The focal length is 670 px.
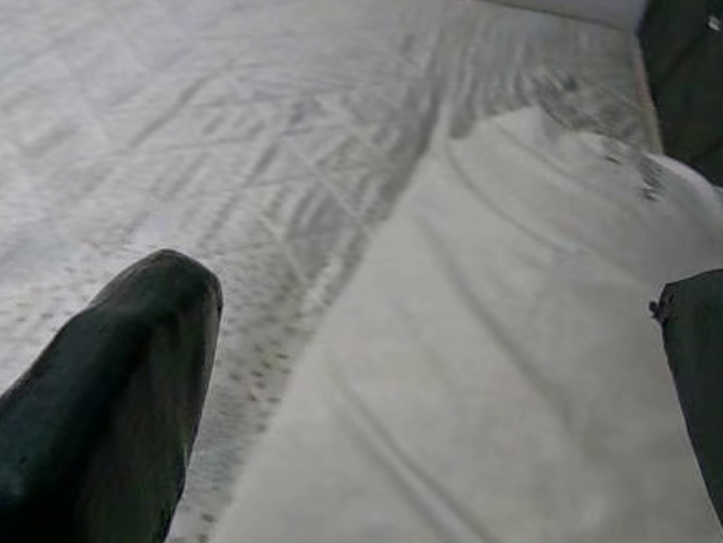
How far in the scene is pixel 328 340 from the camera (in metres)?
0.448

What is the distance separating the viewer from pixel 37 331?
55.8cm

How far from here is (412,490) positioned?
33.3cm

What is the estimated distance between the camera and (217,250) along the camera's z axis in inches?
25.89

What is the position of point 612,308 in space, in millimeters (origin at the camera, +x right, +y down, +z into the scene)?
(157, 23, 413)

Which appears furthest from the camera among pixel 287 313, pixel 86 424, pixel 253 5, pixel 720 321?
pixel 253 5

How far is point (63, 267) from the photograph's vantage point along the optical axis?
2.024ft

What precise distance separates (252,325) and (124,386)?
53.1cm

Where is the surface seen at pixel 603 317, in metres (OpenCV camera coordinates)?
(0.149, 0.028, 0.407)

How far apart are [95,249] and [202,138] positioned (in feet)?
0.736

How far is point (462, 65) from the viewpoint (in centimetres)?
104.3

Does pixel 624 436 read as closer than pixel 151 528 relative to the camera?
No

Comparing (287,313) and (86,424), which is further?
(287,313)

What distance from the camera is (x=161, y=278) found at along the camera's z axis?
0.089m

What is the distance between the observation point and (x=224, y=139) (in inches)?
31.80

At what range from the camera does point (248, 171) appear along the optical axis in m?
0.765

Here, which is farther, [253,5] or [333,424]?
[253,5]

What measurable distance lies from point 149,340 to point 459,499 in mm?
281

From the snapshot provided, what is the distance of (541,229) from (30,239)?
0.466 meters

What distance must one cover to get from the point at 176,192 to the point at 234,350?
0.229 meters

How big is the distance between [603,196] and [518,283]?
14.6 cm

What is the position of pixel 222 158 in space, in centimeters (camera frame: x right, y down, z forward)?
(-15.8, -13.0, 77.7)

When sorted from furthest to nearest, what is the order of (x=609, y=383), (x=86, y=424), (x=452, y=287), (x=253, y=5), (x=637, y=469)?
(x=253, y=5) → (x=452, y=287) → (x=609, y=383) → (x=637, y=469) → (x=86, y=424)
